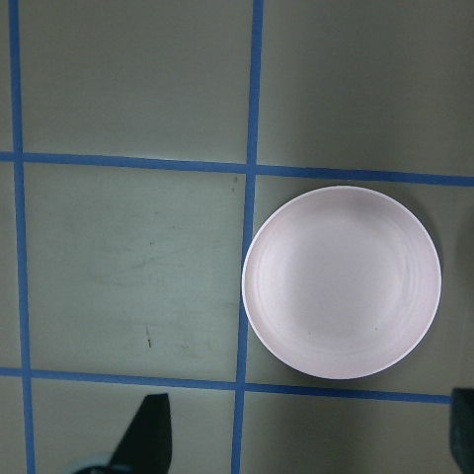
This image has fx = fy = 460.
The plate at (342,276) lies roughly 32.5 cm from the fingertips.
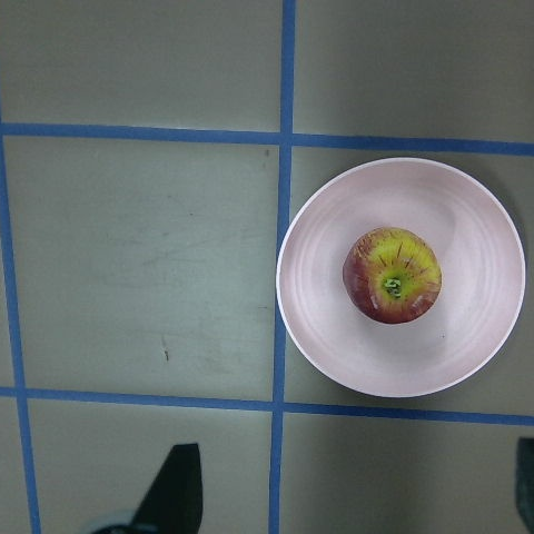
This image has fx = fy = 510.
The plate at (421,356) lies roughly 29.8 cm from the fingertips.
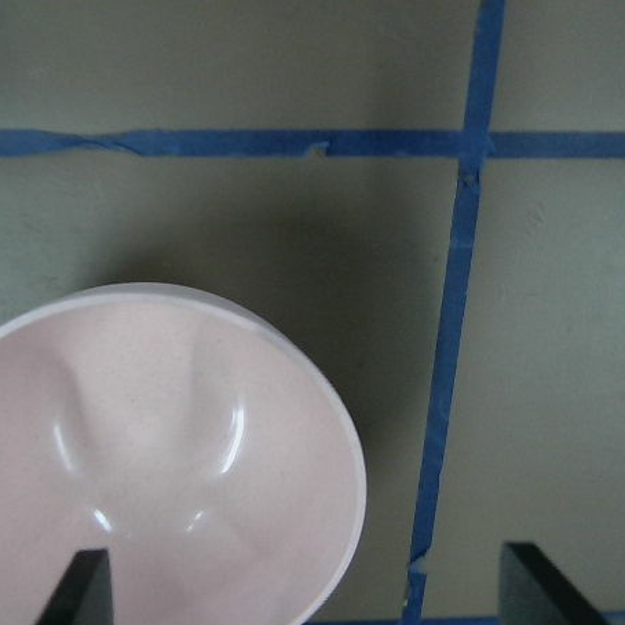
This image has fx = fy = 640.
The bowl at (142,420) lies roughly 12.8 cm from the fingertips.
